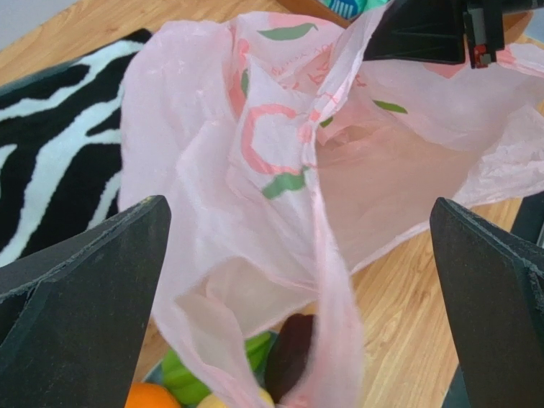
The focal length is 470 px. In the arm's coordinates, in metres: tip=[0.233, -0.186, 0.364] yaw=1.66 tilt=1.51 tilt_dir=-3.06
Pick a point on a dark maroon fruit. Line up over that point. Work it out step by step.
Dark maroon fruit: at (286, 360)
Where the gripper would land: (278, 384)
Offset right in the picture ~ 0.006 m
Offset up in the picture ~ 0.018 m
Picture right, in the arm's axes = (cos(yaw), sin(yaw)) = (cos(1.66), sin(1.66)) = (-0.089, 0.996)
Picture up, in the arm's axes = (-sin(yaw), cos(yaw)) = (-0.996, -0.089)
Move = offset right * picture right + offset up * picture up = 0.006 * (-0.089, 0.996) + 0.018 * (-0.996, -0.089) = (-0.018, 0.004) m
Target = tip + move = (0.233, -0.186) + (-0.018, 0.004) = (0.215, -0.182) m
Length of the move = sqrt((-0.018)**2 + 0.004**2) = 0.018 m
Lined up before moving (within 0.02 m)? 0.018 < 0.02, so yes
